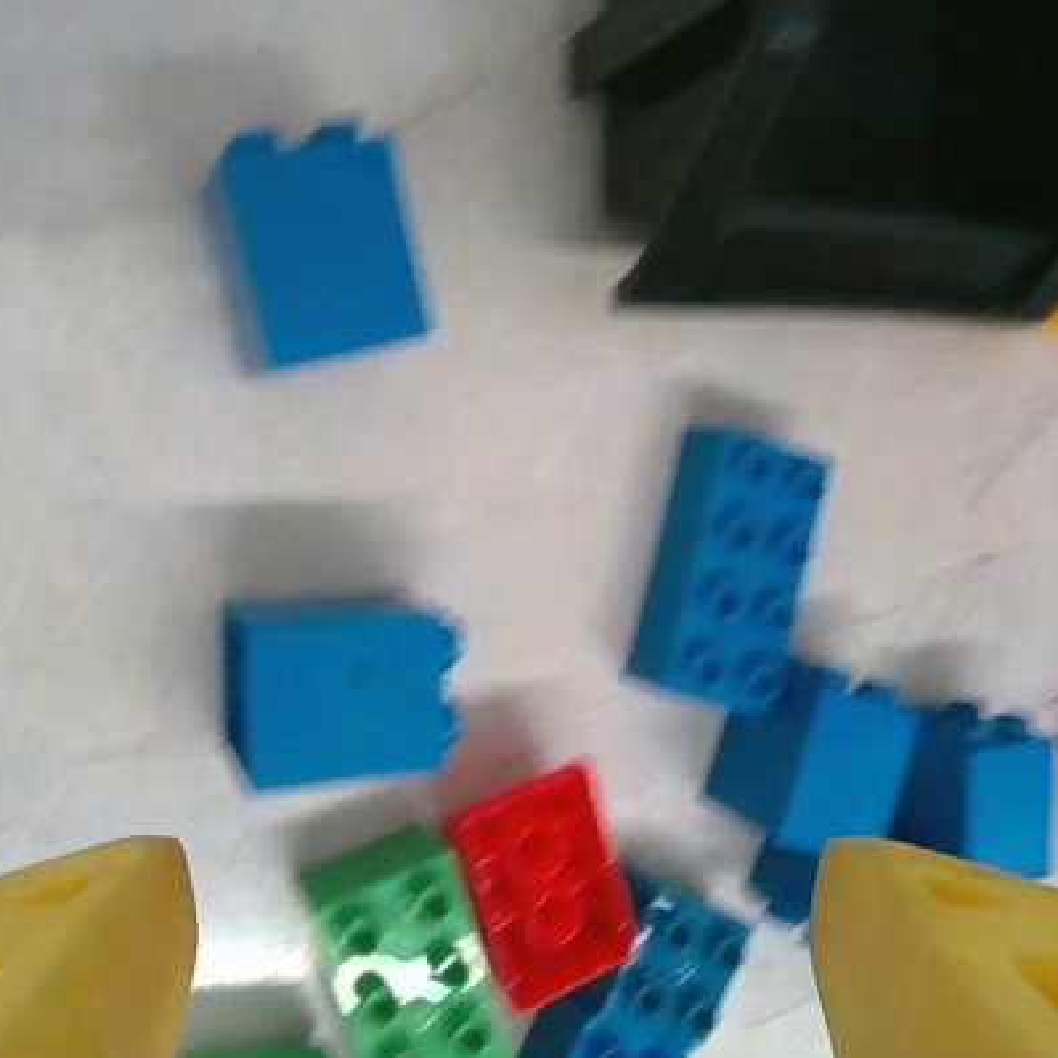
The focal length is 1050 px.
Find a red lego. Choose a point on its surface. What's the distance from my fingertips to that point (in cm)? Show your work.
Where the fingertips would meet: at (505, 896), depth ≈ 9.3 cm
Red lego: at (550, 894), depth ≈ 22.7 cm
Ahead = object depth - fingertip depth = 22.7 - 9.3 = 13.4 cm
Right of the fingertips ≈ 1.1 cm
Down from the fingertips ≈ 5.1 cm
Distance = sqrt(ahead^2 + right^2 + down^2) = sqrt(13.4^2 + 1.1^2 + 5.1^2) = 14.4 cm
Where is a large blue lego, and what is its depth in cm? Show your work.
Pixel: (733, 552)
Edges: (697, 697), (762, 437)
Span in the image = sqrt((762 - 697)^2 + (697 - 437)^2) = 268 px
Actual span ≈ 6.2 cm
Distance = focal length * actual span / span in the image = 1050 * 6.2 / 268 = 24.3 cm
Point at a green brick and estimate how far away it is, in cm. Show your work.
Pixel: (401, 947)
Edges: (338, 1008), (483, 967)
Span in the image = sqrt((483 - 338)^2 + (1008 - 967)^2) = 151 px
Actual span ≈ 3.1 cm
Distance = focal length * actual span / span in the image = 1050 * 3.1 / 151 = 21.6 cm
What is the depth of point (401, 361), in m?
0.23
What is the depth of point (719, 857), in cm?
27.0
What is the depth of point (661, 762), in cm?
26.2
